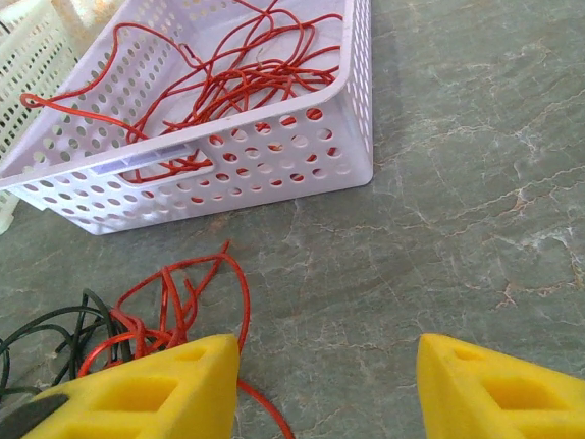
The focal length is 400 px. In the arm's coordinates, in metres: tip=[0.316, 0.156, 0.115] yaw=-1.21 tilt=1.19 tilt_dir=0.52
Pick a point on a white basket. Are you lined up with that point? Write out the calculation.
White basket: at (65, 166)
Spot straight below the gripper: (416, 434)
Offset right in the picture ≈ -0.173 m
Offset up in the picture ≈ 0.137 m
Picture right, in the arm's axes = (cos(yaw), sin(yaw)) = (cos(-1.21), sin(-1.21)) = (0.353, -0.936)
Picture up, in the arm's axes = (-sin(yaw), cos(yaw)) = (0.936, 0.353)
Move = offset right × picture right + offset up × picture up = -0.173 × (0.353, -0.936) + 0.137 × (0.936, 0.353) = (0.067, 0.210) m
New position = tip + move = (0.316, 0.156) + (0.067, 0.210) = (0.383, 0.366) m
Distance to move = √(0.067² + 0.210²) = 0.220 m
Lined up (within 0.02 m)? 0.220 ≥ 0.02, so no
